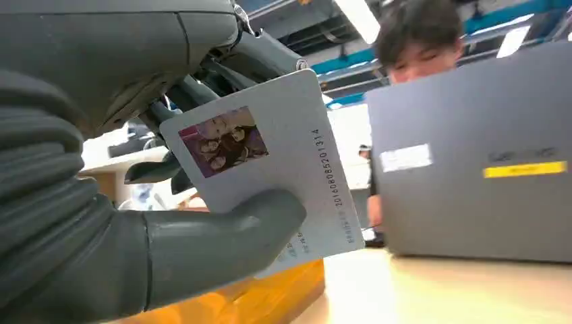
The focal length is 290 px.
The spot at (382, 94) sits 28.9 cm from the camera.
